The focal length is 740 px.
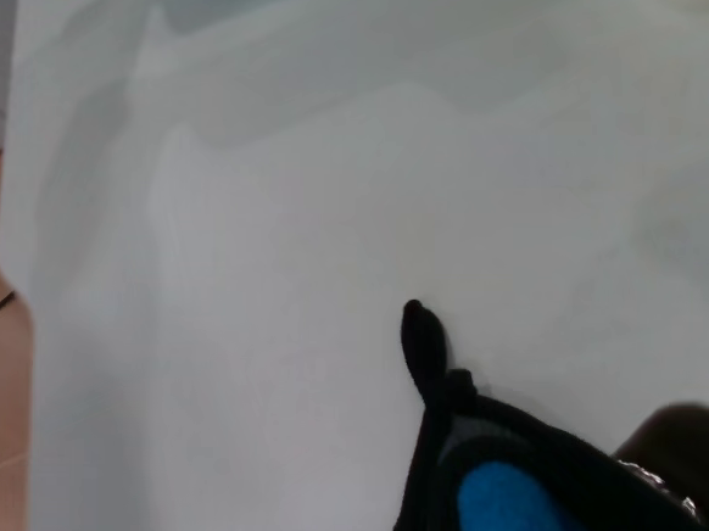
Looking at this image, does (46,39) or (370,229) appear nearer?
(370,229)

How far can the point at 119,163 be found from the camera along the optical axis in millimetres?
354

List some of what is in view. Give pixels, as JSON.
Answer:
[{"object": "rag", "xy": [515, 515]}]

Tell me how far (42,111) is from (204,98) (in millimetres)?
106

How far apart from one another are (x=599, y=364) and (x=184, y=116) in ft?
0.74

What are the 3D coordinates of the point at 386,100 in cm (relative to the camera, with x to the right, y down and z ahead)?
(1.3, -6.8, 30.3)

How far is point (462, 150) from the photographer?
274mm

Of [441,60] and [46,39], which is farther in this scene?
[46,39]

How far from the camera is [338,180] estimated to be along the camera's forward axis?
29.5 centimetres

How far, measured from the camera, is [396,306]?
25.8 centimetres

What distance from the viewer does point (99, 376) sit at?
301 mm

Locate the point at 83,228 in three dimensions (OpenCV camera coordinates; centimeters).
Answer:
(-12.5, -1.7, 34.5)

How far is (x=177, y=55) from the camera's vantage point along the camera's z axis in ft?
1.23

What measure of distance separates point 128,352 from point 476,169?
15.6 cm

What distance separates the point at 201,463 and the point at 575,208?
156 mm

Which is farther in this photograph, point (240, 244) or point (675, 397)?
point (240, 244)

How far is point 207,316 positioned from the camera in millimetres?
292

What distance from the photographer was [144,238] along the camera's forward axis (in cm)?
32.6
